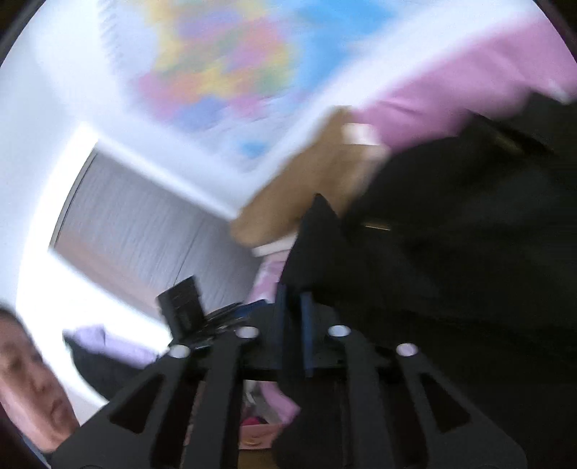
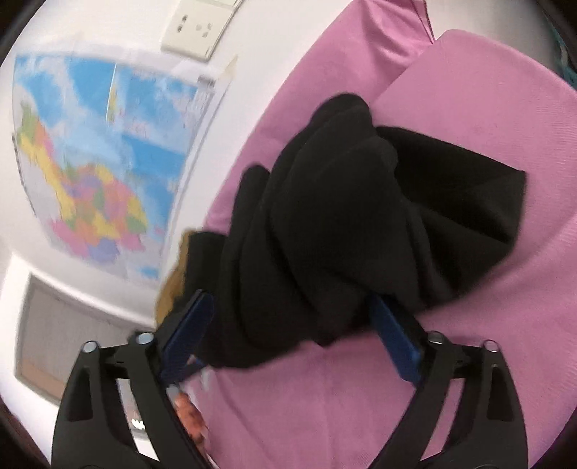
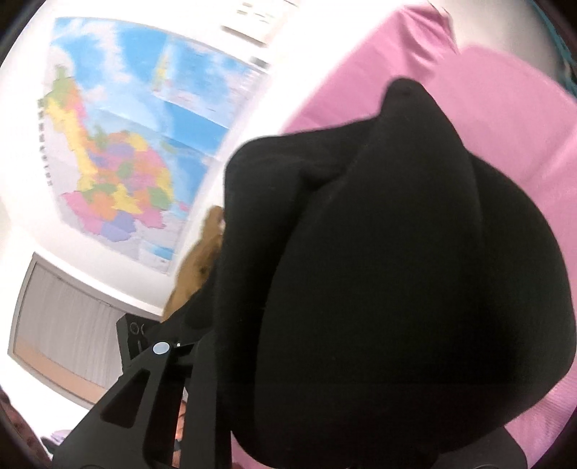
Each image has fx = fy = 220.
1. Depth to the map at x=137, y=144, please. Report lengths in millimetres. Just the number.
392
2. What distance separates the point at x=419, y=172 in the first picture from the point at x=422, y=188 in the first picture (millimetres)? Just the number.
30
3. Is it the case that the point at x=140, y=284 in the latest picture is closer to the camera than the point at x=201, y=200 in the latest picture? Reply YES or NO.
NO
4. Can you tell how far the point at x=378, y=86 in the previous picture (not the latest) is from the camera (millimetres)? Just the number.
230
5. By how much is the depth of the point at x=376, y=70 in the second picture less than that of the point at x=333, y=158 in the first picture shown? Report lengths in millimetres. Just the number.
113
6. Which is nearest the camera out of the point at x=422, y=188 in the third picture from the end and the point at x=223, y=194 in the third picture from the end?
point at x=422, y=188 in the third picture from the end
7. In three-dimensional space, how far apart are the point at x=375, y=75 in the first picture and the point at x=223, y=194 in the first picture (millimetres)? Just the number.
1088
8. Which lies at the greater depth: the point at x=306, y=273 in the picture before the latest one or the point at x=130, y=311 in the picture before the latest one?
point at x=130, y=311 in the picture before the latest one
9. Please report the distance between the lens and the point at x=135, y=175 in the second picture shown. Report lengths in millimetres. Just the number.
392
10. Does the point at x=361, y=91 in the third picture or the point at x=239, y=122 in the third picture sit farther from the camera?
point at x=239, y=122 in the third picture
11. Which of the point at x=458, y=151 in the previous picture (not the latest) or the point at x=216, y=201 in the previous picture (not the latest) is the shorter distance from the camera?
point at x=458, y=151 in the previous picture (not the latest)
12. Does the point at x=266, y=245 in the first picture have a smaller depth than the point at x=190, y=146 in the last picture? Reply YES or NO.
NO
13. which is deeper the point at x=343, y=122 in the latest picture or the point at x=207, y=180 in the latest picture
point at x=207, y=180 in the latest picture
